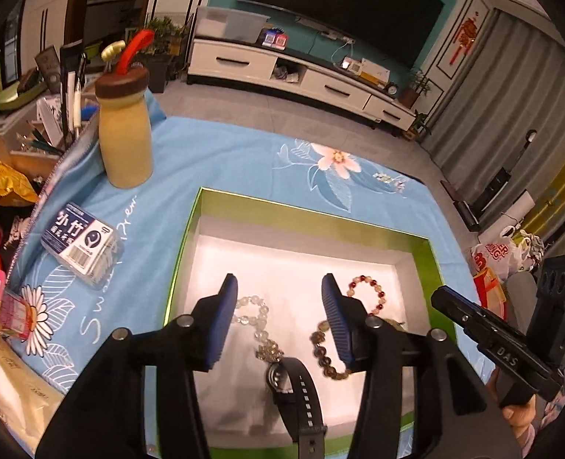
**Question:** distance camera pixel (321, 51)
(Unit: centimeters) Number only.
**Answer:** 146.1

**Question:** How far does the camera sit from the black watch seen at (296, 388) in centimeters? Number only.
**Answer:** 13.5

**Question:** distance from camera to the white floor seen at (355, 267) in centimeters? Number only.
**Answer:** 27.8

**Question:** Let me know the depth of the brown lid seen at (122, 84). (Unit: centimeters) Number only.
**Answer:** 13.7

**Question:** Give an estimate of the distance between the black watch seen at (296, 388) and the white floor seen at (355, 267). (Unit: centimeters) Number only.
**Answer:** 17.8

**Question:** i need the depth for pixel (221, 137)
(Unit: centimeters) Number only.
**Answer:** 33.8

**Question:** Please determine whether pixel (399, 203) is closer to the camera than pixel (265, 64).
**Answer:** yep

